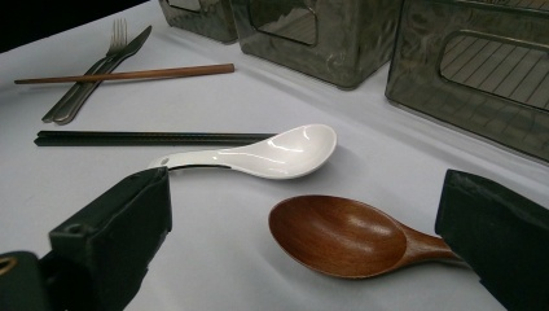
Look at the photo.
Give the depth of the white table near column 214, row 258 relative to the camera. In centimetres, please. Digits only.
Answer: 14.8
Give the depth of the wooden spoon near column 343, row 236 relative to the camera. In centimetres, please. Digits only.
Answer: 13.6
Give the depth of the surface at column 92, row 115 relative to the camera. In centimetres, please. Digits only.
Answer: 27.0
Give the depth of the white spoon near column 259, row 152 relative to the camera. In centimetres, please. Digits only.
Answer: 18.4
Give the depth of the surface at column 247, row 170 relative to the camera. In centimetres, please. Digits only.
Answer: 17.3
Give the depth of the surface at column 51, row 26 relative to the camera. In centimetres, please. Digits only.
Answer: 48.1
